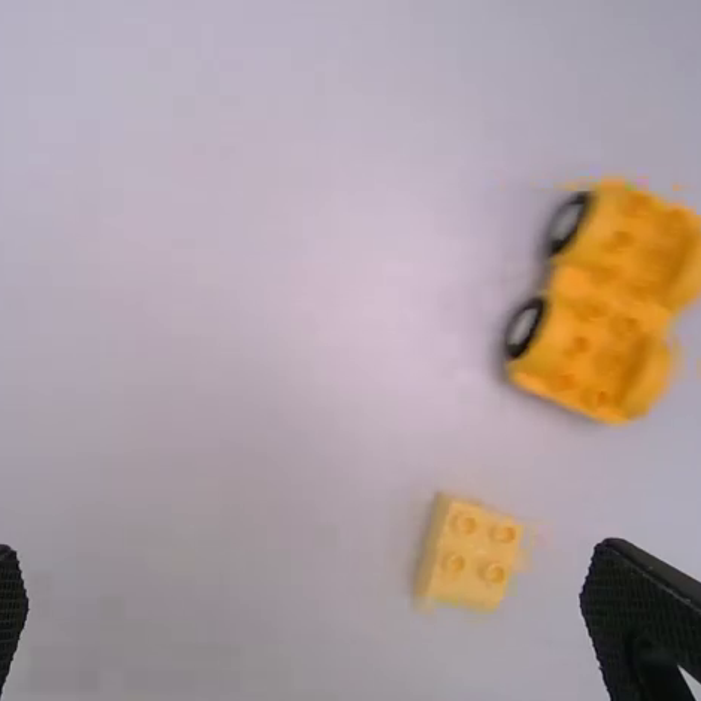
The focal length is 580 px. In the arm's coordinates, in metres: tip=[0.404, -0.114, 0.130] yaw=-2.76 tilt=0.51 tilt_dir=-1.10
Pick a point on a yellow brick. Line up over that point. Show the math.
Yellow brick: pixel (472, 551)
Where the gripper would land: (324, 462)
Gap right in the image ≈ 0.060 m
Gap up in the image ≈ -0.034 m
Image right, in the arm's axes = (cos(yaw), sin(yaw)) = (cos(-2.76), sin(-2.76)) = (-0.928, -0.372)
Image up, in the arm's axes = (-sin(yaw), cos(yaw)) = (0.372, -0.928)
Move = gap right × image right + gap up × image up = 0.060 × (-0.928, -0.372) + (-0.034) × (0.372, -0.928) = (-0.068, 0.009) m
Target = tip + move = (0.404, -0.114) + (-0.068, 0.009) = (0.336, -0.105) m
Distance to move = √((-0.068)² + 0.009²) = 0.069 m
Lined up already (within 0.02 m)? 0.069 ≥ 0.02, so no
